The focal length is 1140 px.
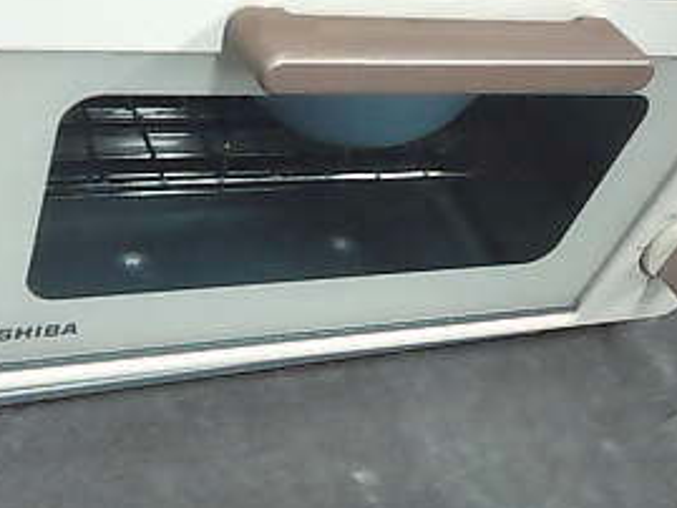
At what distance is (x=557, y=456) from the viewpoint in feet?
1.678

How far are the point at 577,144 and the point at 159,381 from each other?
0.187 meters

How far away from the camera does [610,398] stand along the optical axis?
55.1 centimetres

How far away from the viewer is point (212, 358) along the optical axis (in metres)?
0.441

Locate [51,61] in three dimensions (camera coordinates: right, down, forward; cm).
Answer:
(-7.7, -5.2, 30.7)

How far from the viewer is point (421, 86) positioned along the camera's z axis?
328 millimetres

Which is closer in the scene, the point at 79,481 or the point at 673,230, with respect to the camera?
the point at 79,481

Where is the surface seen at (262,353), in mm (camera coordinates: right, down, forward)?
(-30, 40, 452)

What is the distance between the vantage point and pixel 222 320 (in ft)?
1.409

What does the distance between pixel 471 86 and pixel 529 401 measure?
23.2 cm

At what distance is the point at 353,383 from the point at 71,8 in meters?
0.252

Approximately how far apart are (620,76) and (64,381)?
219 millimetres

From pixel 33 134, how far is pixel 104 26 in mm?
43

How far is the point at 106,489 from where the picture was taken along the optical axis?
16.54 inches

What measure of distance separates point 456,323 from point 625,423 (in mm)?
104

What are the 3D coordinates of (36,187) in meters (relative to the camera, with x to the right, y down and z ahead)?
(-0.091, -0.020, 0.341)

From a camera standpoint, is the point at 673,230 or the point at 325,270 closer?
the point at 325,270

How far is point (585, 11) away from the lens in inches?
14.78

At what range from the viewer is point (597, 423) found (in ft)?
1.754

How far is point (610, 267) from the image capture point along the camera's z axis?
1.675 ft
